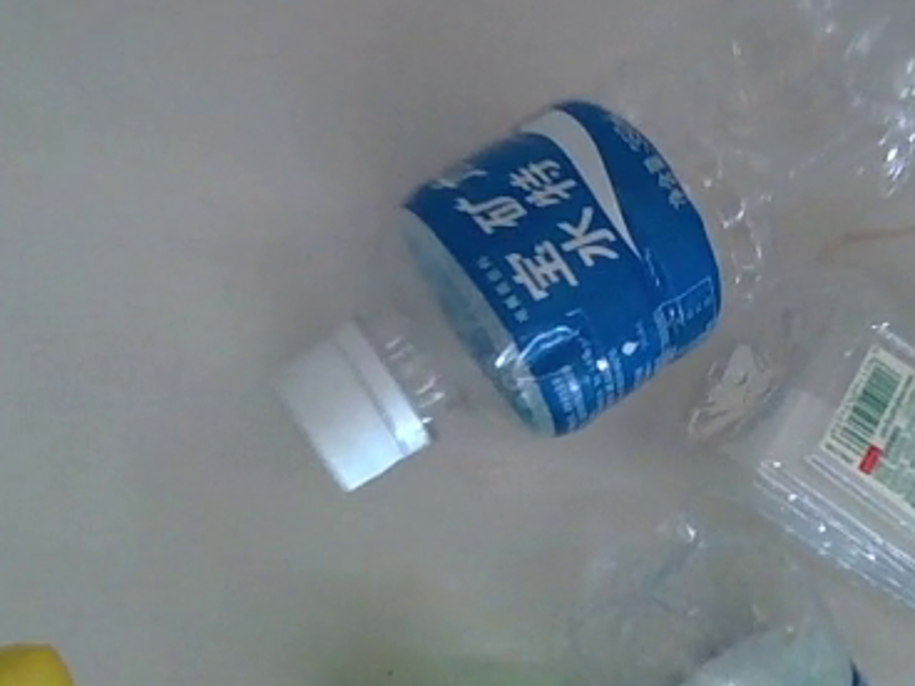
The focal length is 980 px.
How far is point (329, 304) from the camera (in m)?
0.239
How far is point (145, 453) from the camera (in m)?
0.227
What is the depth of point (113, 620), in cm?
22.4
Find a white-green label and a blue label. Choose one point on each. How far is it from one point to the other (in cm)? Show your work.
White-green label: pixel (906, 438), depth: about 20.5 cm
Blue label: pixel (568, 222), depth: about 18.9 cm
Offset across the image: about 8.4 cm
Depth offset = 20.5 - 18.9 = 1.6 cm
Distance = sqrt(offset across the image^2 + depth offset^2) = sqrt(8.4^2 + 1.6^2) = 8.6 cm
